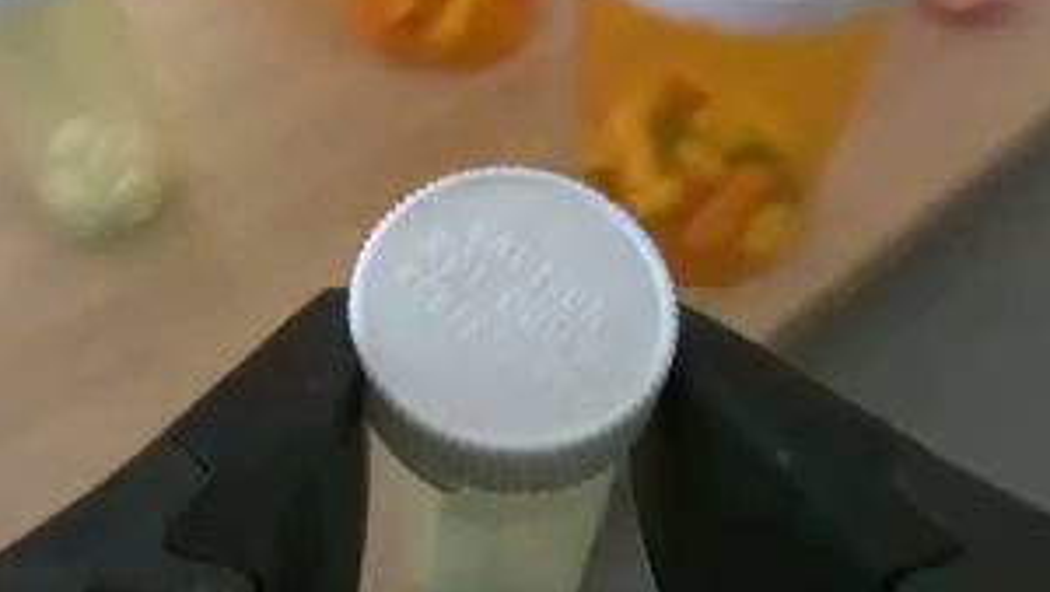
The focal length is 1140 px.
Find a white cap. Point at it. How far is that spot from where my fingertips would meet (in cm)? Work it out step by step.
Where the fingertips would meet: pixel (500, 341), depth ≈ 11.0 cm
White cap: pixel (512, 310), depth ≈ 9.7 cm
Ahead = object depth - fingertip depth = 9.7 - 11.0 = -1.3 cm
Right of the fingertips ≈ 0.0 cm
Down from the fingertips ≈ -0.5 cm
Straight-line distance = √(ahead² + right² + down²) = √((-1.3)² + 0.0² + (-0.5)²) = 1.4 cm
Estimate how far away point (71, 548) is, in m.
0.061
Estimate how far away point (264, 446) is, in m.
0.073
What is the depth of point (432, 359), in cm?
9.5
